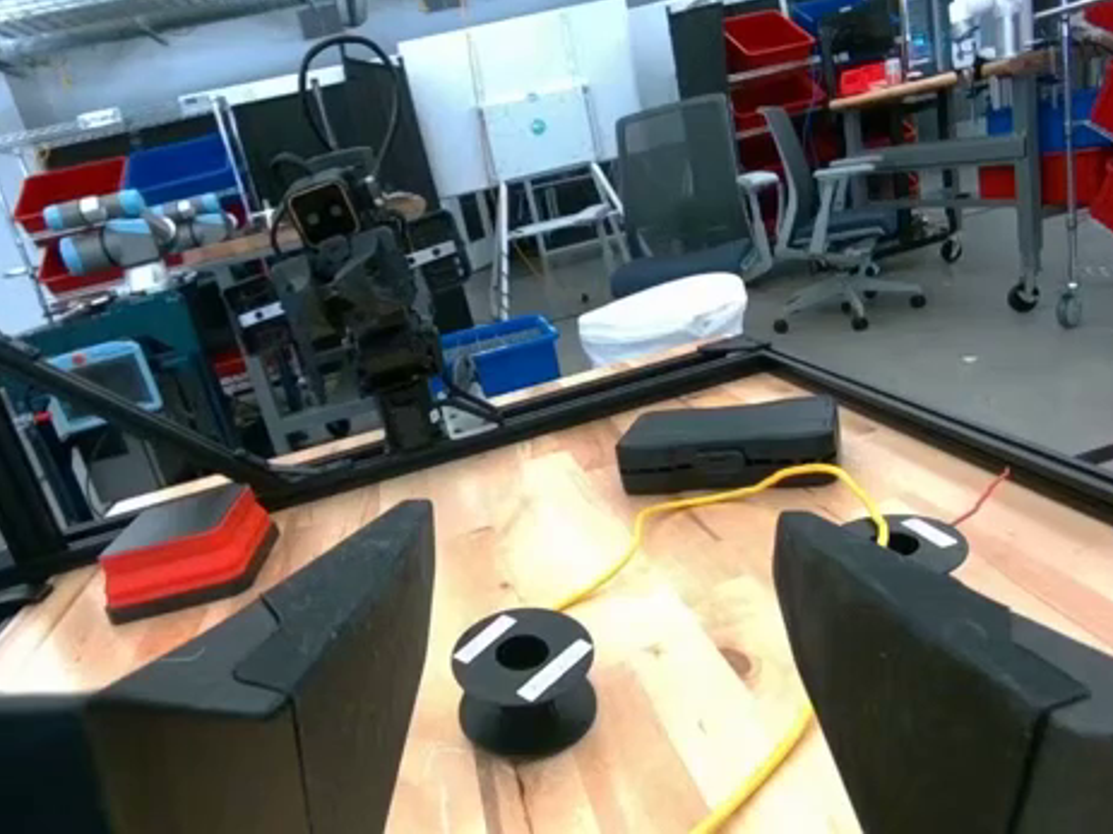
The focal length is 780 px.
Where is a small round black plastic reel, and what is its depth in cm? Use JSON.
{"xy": [525, 650], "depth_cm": 37.9}
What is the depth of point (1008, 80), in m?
3.05
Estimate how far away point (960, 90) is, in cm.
341.9
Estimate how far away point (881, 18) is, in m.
4.09
